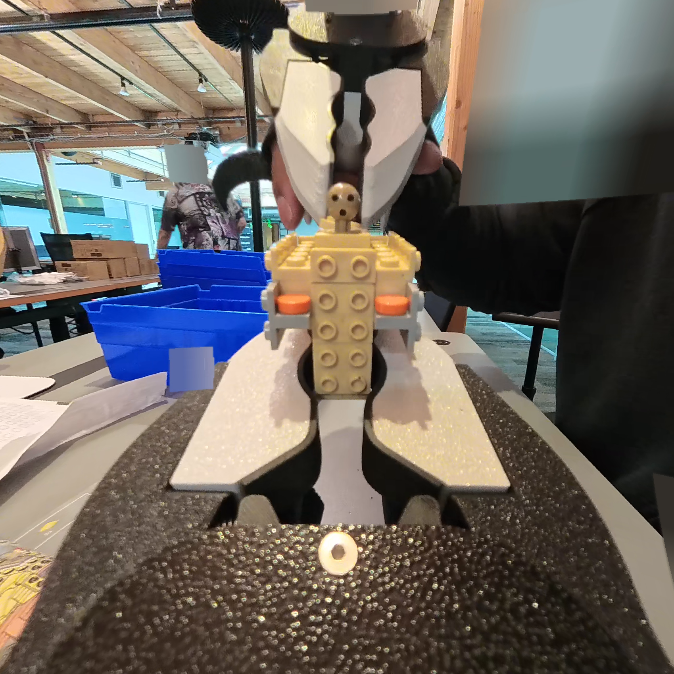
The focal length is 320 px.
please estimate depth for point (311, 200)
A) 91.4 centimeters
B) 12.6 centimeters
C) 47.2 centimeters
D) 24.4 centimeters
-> B
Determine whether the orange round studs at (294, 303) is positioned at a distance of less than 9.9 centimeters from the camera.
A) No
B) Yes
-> B
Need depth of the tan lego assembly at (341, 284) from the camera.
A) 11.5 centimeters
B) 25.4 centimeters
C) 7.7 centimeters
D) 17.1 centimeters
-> C
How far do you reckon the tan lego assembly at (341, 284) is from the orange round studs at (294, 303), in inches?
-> 0.5 inches
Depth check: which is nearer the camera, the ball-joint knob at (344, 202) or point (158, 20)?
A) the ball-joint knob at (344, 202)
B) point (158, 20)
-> A
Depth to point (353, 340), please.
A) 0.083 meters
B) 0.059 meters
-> A
